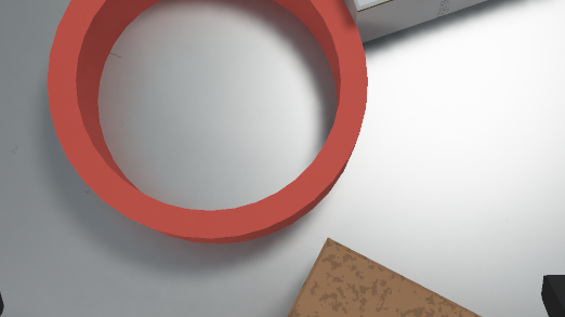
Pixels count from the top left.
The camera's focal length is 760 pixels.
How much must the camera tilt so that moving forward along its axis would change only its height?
10°
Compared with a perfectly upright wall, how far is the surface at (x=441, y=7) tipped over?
0°
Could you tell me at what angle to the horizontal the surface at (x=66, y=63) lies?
0°
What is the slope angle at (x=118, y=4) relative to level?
90°
